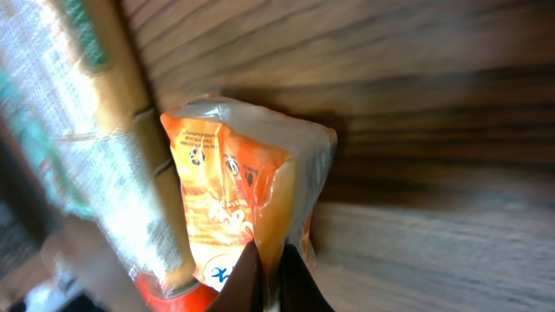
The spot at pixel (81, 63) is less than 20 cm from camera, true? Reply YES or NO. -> YES
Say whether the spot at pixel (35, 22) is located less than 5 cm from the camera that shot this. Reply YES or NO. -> NO
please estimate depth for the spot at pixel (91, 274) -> It's about 48 cm away.
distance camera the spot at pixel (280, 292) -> Estimated at 8 cm.
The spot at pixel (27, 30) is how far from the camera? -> Estimated at 11 cm.
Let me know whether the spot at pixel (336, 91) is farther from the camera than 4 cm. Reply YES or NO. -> YES
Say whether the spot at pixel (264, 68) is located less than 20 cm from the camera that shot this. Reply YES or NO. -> YES
